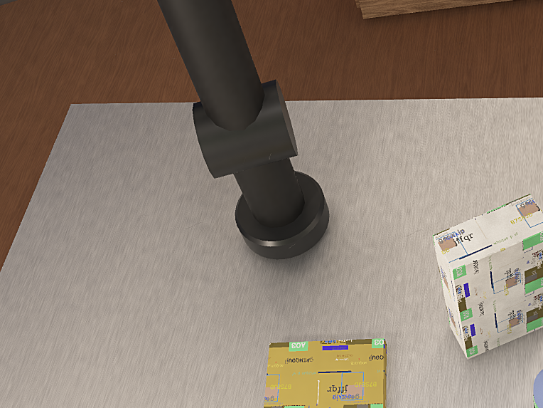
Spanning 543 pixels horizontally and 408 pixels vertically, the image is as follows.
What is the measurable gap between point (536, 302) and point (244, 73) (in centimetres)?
34.2

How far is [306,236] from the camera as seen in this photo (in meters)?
0.953

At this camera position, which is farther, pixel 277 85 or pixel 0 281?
pixel 0 281

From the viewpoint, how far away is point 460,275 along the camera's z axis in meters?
0.731

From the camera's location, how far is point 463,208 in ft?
3.136

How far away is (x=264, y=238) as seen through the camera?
0.957 meters

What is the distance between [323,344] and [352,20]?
1.484 meters

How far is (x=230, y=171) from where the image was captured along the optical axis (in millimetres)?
864

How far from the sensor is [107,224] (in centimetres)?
107.2

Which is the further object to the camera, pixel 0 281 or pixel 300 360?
pixel 0 281

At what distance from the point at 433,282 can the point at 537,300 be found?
130 mm

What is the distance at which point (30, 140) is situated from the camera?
2.279 metres

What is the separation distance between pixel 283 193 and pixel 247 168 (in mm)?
70

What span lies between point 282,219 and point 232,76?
21.1 centimetres

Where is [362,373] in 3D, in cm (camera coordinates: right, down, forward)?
(8.9, 16.6, 86.0)

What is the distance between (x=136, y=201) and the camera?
1.082 m

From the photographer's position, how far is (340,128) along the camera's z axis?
1.066 m

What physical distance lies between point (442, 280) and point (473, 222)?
3.10 inches

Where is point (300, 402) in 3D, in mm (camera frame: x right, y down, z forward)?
(28, 195, 859)

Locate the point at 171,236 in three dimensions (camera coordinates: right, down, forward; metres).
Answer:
(-0.118, 0.039, 1.036)
